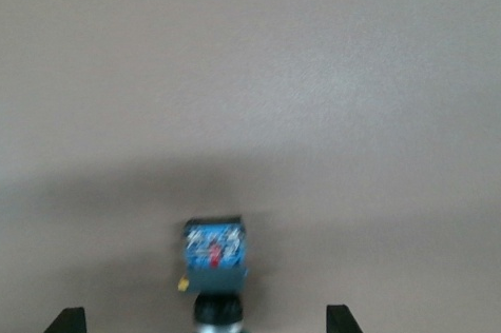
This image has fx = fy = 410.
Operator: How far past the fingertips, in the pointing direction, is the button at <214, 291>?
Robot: About 67 millimeters.
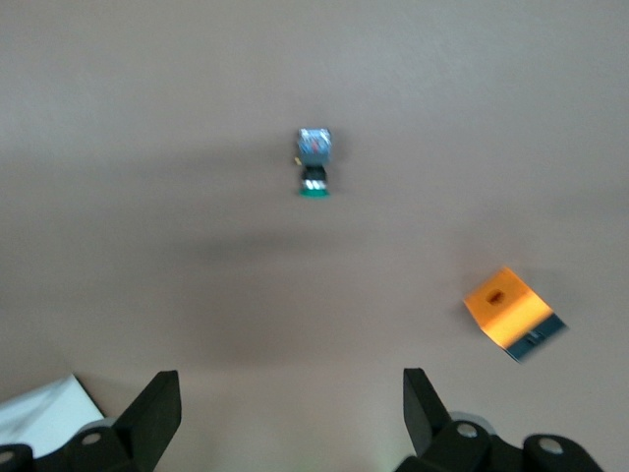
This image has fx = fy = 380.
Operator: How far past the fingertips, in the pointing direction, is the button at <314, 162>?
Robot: About 288 millimeters.
